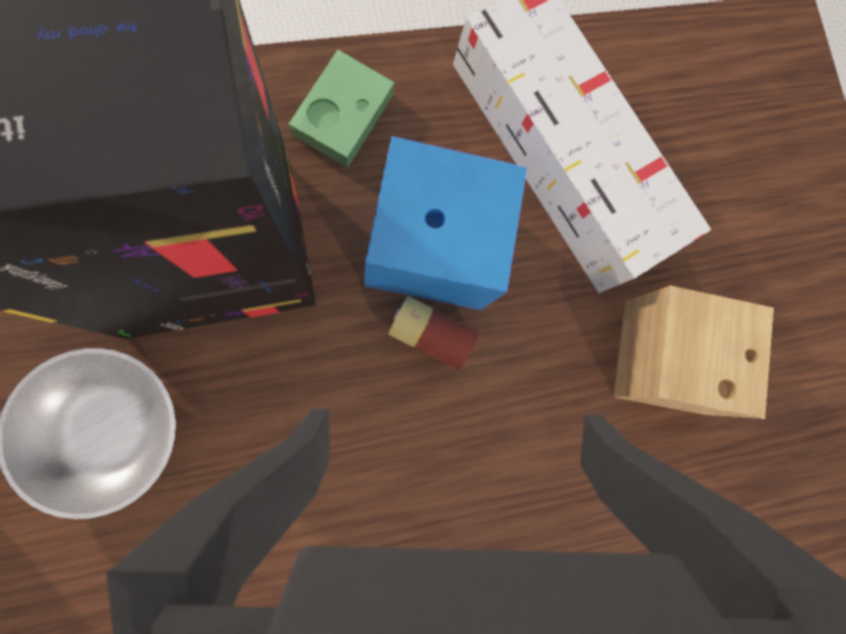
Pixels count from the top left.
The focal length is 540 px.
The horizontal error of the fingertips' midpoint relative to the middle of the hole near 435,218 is 130mm.
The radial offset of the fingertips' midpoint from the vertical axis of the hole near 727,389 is 227mm.
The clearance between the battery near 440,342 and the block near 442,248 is 4mm.
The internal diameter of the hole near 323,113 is 26mm.
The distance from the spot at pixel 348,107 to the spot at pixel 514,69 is 132mm.
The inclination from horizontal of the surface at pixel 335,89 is 0°.
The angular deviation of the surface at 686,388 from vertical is 90°.
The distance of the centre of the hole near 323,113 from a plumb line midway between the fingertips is 240mm.
